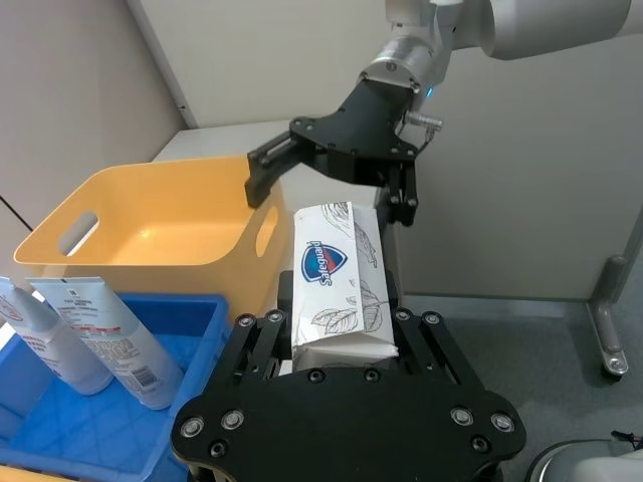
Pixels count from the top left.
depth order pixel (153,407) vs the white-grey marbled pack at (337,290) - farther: pixel (153,407)
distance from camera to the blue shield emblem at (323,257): 15.3 centimeters
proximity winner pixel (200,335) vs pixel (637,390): pixel (200,335)
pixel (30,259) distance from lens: 43.2 centimeters
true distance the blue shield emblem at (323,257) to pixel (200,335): 36.3 centimeters
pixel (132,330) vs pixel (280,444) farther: pixel (132,330)
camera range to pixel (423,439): 9.9 centimeters
